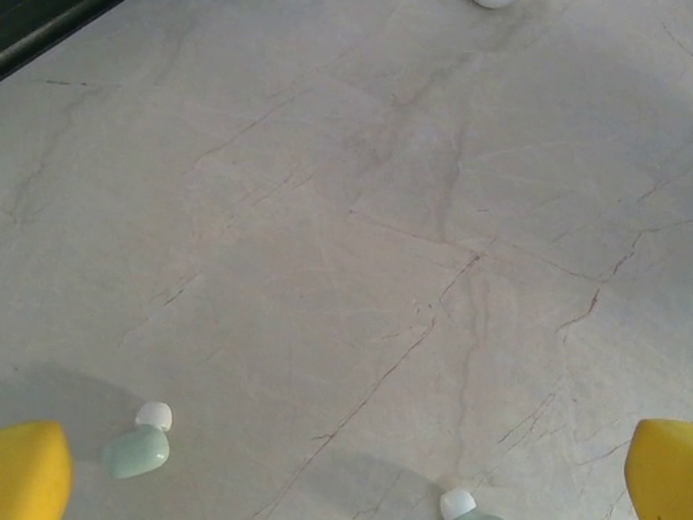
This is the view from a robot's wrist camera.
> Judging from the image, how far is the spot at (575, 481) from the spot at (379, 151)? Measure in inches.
Approximately 6.2 inches.
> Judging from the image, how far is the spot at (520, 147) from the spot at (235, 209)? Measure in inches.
Approximately 5.4 inches.
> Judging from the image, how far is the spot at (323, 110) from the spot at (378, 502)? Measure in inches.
Approximately 6.6 inches.
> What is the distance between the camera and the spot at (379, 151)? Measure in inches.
Approximately 9.9 inches.
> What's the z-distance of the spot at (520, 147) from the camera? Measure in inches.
Approximately 10.4 inches.
